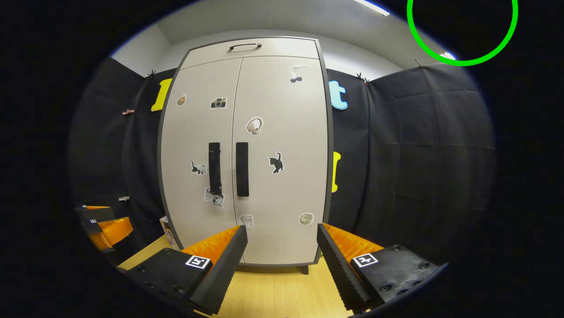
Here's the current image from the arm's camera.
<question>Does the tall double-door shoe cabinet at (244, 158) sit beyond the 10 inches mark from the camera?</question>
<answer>Yes</answer>
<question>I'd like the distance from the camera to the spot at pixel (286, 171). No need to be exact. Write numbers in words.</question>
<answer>Fifteen inches</answer>
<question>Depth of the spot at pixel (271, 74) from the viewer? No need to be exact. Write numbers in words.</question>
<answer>Fourteen inches</answer>
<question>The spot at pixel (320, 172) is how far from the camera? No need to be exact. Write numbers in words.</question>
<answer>Fifteen inches</answer>
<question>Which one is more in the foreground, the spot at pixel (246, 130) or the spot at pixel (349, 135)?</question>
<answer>The spot at pixel (246, 130)</answer>
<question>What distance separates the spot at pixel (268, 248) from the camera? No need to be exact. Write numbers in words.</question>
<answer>Fifteen inches</answer>
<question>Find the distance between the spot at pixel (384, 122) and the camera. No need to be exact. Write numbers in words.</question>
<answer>Thirty-two inches</answer>
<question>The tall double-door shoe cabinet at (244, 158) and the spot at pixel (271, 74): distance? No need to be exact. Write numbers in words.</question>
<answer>Eleven inches</answer>
